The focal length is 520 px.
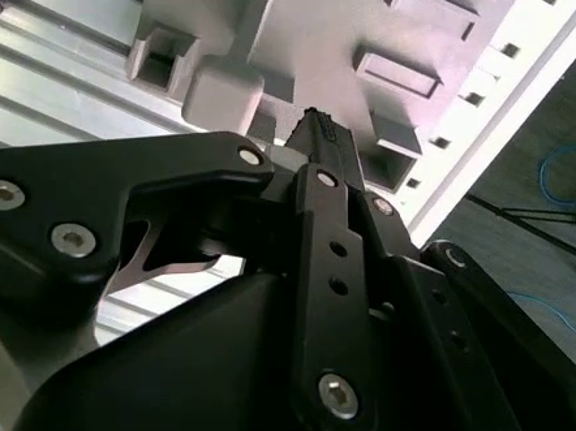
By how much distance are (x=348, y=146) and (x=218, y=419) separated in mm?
105

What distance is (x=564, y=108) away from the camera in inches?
49.07

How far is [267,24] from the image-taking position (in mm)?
327

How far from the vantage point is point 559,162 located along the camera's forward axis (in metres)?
1.339

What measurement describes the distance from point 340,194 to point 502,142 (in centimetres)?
30.2

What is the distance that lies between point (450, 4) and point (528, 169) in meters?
1.179

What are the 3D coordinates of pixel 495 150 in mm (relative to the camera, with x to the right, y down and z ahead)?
(156, -49, 384)

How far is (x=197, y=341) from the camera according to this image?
7.4 centimetres

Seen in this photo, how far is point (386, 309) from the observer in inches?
4.03

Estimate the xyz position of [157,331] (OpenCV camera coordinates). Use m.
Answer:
(-0.018, 0.016, 0.072)

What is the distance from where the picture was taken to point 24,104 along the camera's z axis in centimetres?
37.4

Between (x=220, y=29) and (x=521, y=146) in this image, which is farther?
(x=521, y=146)

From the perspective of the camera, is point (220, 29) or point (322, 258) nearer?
point (322, 258)

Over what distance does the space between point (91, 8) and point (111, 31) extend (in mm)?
19

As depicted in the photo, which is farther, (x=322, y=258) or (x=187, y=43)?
(x=187, y=43)

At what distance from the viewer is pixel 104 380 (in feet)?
0.204

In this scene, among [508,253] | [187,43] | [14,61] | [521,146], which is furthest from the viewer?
[508,253]

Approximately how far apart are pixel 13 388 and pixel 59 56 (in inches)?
13.22

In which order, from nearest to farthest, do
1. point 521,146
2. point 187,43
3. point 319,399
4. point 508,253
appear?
point 319,399 < point 187,43 < point 521,146 < point 508,253

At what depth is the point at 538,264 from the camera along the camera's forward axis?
5.033 feet

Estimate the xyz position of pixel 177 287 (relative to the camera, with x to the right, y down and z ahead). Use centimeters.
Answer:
(-10.1, 6.5, 48.0)

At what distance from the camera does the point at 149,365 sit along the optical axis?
0.219ft
